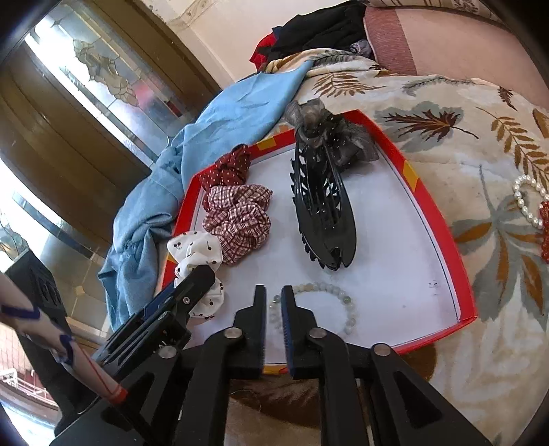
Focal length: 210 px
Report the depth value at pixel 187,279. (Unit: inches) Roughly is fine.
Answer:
5 in
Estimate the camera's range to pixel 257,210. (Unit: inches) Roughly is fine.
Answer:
7 in
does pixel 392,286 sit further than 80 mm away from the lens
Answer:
yes
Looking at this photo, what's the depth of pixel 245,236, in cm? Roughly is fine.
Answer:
18 cm
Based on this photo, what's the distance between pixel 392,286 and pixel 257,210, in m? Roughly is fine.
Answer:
0.13 m
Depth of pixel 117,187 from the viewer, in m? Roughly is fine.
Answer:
0.72 m
